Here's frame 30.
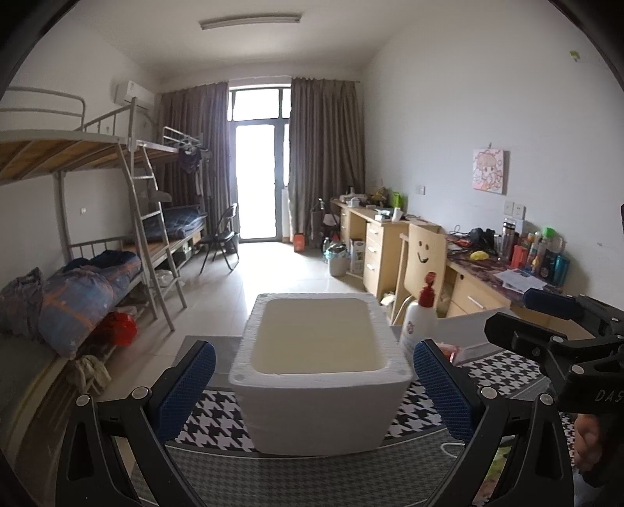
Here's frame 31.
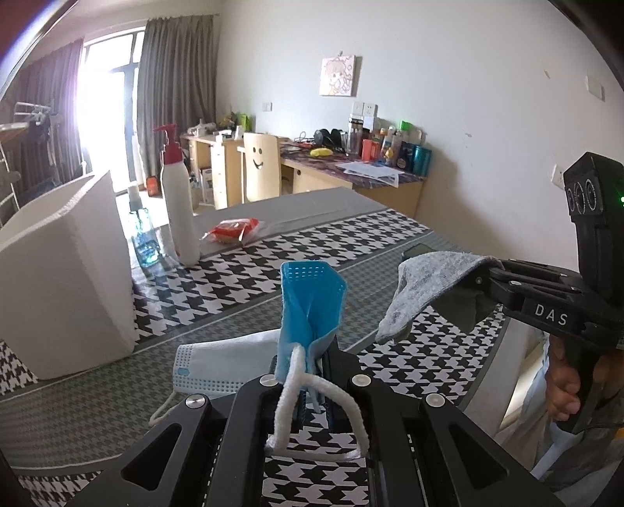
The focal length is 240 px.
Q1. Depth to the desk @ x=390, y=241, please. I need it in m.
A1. 0.43 m

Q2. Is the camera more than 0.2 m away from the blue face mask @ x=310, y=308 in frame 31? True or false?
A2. false

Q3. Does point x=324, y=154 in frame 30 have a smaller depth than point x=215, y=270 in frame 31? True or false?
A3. false

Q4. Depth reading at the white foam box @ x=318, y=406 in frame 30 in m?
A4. 0.20 m

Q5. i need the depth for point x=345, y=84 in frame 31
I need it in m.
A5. 1.15 m

